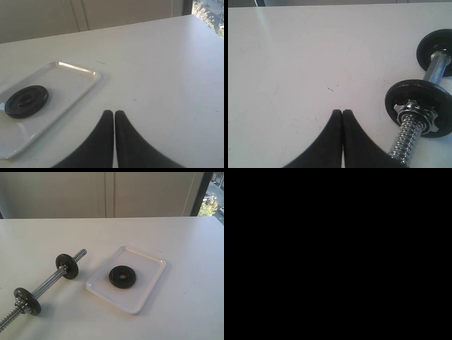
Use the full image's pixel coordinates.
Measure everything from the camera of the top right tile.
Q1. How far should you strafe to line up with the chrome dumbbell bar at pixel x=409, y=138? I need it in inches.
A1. 2.9 to the right

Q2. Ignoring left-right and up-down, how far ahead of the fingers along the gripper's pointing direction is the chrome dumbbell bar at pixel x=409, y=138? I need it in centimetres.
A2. 5.0

